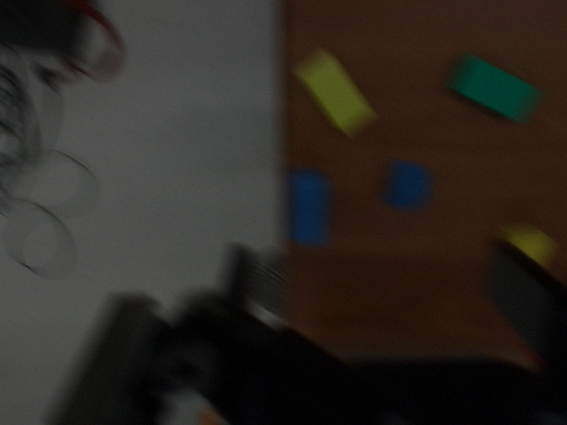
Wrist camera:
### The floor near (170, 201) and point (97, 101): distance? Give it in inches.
12.0

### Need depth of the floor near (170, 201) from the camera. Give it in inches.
46.5

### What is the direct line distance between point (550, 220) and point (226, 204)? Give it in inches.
34.8

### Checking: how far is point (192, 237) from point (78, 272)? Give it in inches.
14.0

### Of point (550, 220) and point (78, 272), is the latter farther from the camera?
Yes

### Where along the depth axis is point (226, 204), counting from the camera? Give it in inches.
46.2

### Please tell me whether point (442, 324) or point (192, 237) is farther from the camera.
point (192, 237)

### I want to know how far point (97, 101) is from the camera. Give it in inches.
43.6

